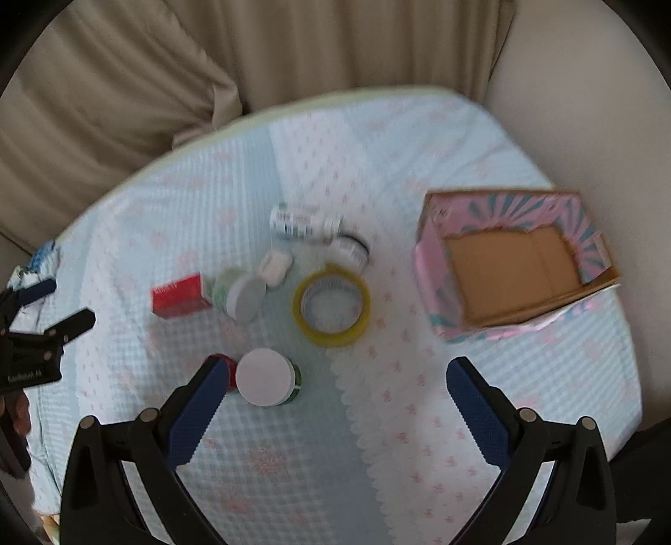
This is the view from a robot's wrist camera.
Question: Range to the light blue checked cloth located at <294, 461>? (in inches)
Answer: 10.2

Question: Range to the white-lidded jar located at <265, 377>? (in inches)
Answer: 10.3

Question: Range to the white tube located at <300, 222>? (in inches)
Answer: 14.1

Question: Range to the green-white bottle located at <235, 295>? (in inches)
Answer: 11.7

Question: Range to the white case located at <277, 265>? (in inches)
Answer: 14.2

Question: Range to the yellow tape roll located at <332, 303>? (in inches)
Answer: 13.5

